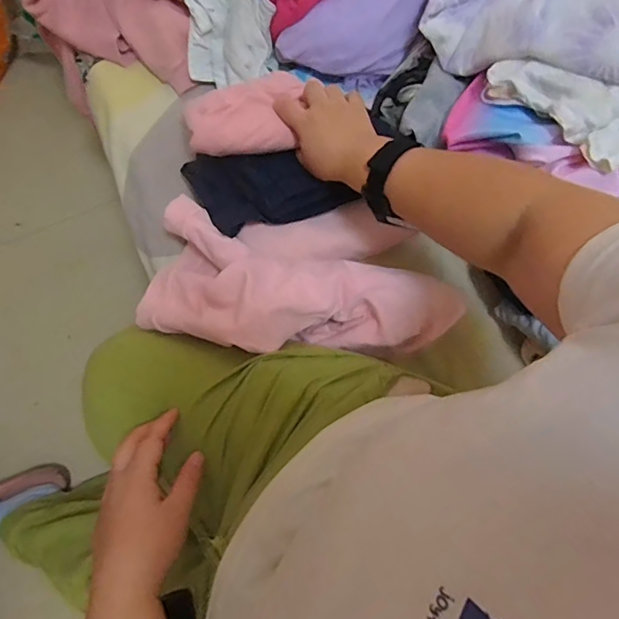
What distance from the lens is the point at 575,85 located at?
1.518 feet

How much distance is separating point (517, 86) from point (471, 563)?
451mm

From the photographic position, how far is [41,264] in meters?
0.962

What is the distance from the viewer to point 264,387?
1.474 ft

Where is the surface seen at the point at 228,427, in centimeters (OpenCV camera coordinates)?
(-7.5, 10.4, 43.3)

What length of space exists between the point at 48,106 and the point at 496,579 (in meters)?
1.364

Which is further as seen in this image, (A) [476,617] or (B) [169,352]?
(B) [169,352]

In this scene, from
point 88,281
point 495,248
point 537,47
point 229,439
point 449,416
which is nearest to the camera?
point 449,416

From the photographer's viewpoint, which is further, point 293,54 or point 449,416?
point 293,54

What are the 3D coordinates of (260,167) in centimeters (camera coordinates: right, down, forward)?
(-6.0, -16.5, 54.4)

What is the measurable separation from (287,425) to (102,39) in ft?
1.953

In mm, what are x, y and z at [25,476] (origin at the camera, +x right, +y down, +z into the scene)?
(-548, 321, 897)

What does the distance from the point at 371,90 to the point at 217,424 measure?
0.500m

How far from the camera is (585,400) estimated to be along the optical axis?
0.676 feet

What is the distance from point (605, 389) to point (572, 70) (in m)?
0.392

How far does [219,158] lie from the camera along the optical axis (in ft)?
1.797

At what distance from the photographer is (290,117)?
517 mm

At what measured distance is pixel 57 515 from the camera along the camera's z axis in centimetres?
76.8

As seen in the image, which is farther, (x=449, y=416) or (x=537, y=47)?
(x=537, y=47)

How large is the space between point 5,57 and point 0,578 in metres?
1.139

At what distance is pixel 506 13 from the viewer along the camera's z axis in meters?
0.515

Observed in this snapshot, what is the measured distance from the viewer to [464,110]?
534mm

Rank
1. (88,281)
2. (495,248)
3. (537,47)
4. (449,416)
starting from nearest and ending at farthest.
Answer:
(449,416) < (495,248) < (537,47) < (88,281)
